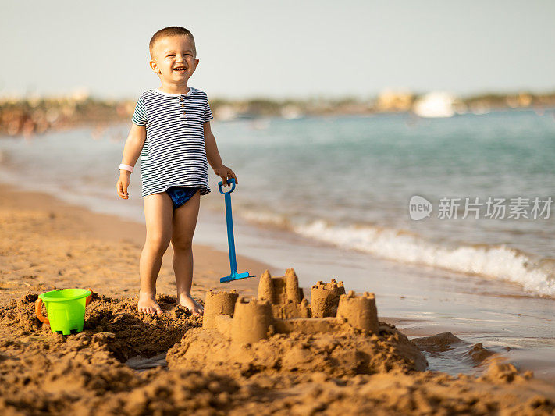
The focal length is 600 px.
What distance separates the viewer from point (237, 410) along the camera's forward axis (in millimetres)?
2207

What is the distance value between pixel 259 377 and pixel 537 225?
19.2 feet

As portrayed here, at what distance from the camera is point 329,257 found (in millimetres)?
6371

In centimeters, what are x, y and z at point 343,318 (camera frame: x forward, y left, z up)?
(286, -32, -53)

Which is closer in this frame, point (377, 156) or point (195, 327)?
point (195, 327)

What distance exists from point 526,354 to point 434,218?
17.5 ft

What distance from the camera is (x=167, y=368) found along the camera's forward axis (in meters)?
3.01

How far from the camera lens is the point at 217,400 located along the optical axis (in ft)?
7.39

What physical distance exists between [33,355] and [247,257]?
3.47 meters

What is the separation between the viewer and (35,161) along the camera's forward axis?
21565 mm

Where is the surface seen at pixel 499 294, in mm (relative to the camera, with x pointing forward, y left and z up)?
(4925, -1816, -710)

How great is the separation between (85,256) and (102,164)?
1561 cm

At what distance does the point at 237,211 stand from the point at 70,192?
462cm

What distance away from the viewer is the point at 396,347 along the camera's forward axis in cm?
284

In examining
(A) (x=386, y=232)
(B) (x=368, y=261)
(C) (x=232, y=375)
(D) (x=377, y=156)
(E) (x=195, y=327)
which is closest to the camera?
(C) (x=232, y=375)

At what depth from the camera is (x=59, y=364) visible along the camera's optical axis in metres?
2.60

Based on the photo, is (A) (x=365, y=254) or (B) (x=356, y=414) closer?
(B) (x=356, y=414)

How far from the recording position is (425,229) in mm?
7661

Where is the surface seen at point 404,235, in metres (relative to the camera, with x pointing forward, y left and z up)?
(7.32, -1.55, -0.33)

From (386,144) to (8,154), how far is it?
17.8 metres

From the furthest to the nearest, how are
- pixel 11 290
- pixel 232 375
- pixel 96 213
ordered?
pixel 96 213
pixel 11 290
pixel 232 375

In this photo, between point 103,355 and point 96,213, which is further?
point 96,213

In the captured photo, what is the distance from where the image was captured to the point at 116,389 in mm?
2402
